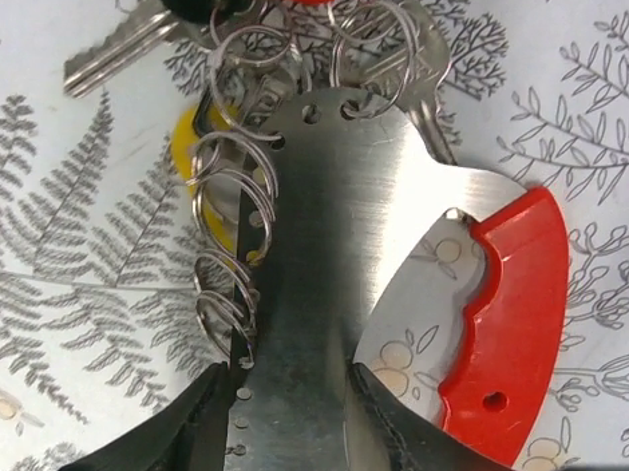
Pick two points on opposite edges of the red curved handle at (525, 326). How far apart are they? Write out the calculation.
Physical size ≈ 2.5 cm
Opposite edges: (465, 315), (560, 333)
Size in pixels = √((560 - 465)² + (333 - 315)²) = 97 px
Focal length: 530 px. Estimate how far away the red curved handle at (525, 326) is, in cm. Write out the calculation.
Distance = focal length · physical size / size in pixels = 530 · 2.5 / 97 = 13.7 cm
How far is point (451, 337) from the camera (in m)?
0.147
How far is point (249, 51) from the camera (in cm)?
12.0
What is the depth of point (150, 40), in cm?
12.0
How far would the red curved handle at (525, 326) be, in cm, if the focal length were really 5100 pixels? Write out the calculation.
Distance = focal length · physical size / size in pixels = 5100 · 2.5 / 97 = 131.4 cm
